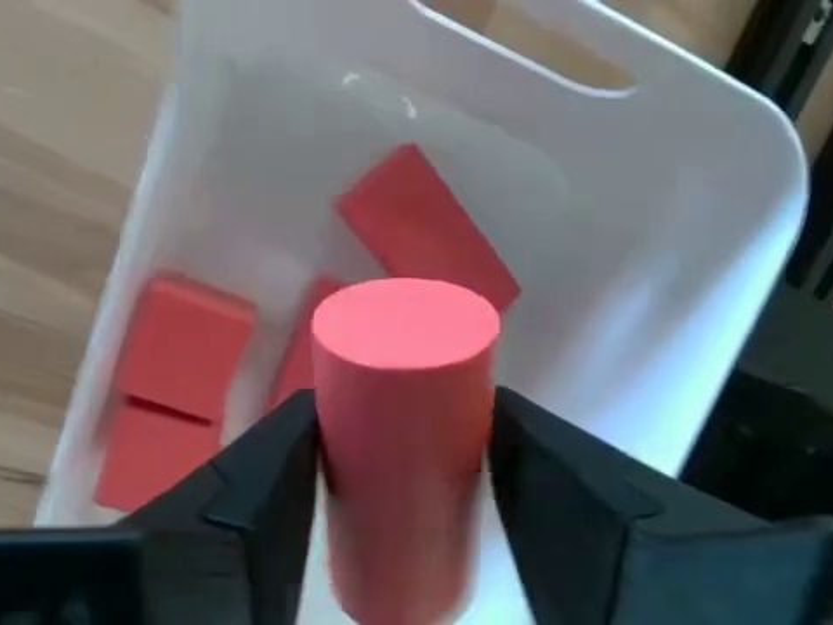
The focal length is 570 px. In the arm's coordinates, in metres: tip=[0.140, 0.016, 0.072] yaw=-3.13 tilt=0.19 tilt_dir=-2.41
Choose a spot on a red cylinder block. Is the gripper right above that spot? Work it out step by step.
Red cylinder block: pixel (405, 400)
Where the gripper would land: (408, 411)
Gap right in the image ≈ -0.008 m
Gap up in the image ≈ 0.013 m
Image right, in the arm's axes = (cos(yaw), sin(yaw)) = (cos(-3.13), sin(-3.13)) = (-1.000, -0.012)
Image up, in the arm's axes = (-sin(yaw), cos(yaw)) = (0.012, -1.000)
Move = gap right * image right + gap up * image up = -0.008 * (-1.000, -0.012) + 0.013 * (0.012, -1.000) = (0.008, -0.013) m
Goal = tip + move = (0.140, 0.016) + (0.008, -0.013) = (0.148, 0.003) m
Length of the move = sqrt(0.008^2 + (-0.013)^2) = 0.015 m
Lined up (within 0.02 m)? 0.015 < 0.02, so yes
